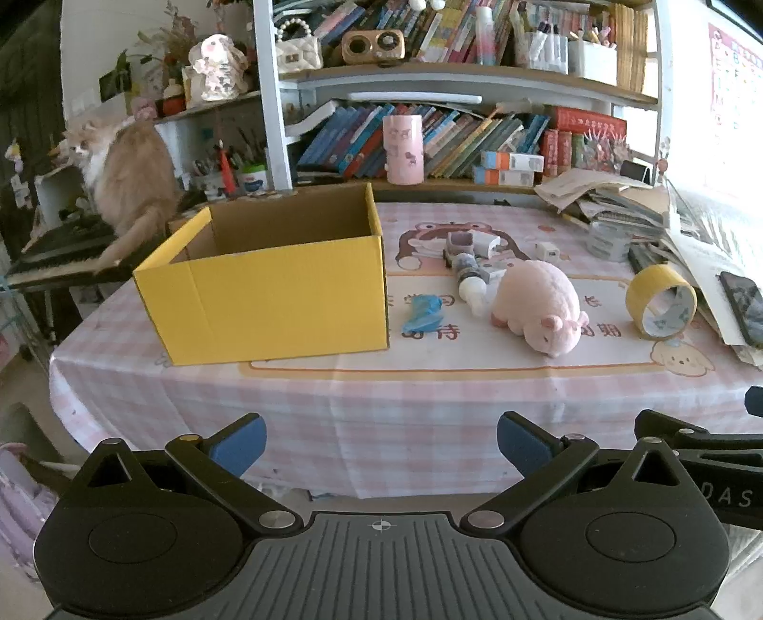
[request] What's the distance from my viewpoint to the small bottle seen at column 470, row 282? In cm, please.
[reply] 39.9 centimeters
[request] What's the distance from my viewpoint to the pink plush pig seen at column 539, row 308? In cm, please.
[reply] 30.8 centimeters
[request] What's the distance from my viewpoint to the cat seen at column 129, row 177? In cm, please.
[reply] 67.0 centimeters
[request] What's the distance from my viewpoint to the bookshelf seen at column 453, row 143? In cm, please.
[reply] 77.6 centimeters
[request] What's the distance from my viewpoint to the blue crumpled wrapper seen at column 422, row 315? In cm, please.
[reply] 36.3 centimeters
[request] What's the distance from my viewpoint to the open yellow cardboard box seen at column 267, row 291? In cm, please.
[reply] 30.2 centimeters
